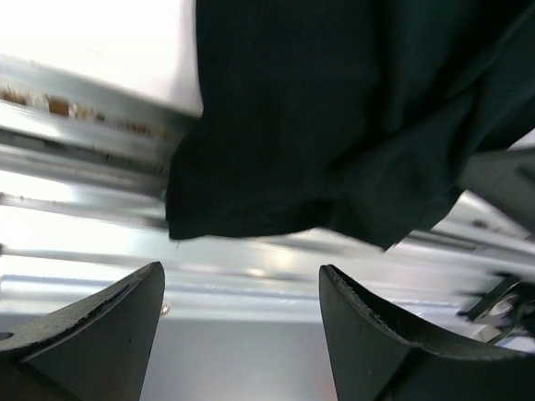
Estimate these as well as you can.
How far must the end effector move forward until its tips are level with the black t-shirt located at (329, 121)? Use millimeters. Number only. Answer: 60
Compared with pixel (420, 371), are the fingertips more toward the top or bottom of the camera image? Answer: top
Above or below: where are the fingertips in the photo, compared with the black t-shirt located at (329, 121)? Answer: below
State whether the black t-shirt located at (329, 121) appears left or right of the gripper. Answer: right
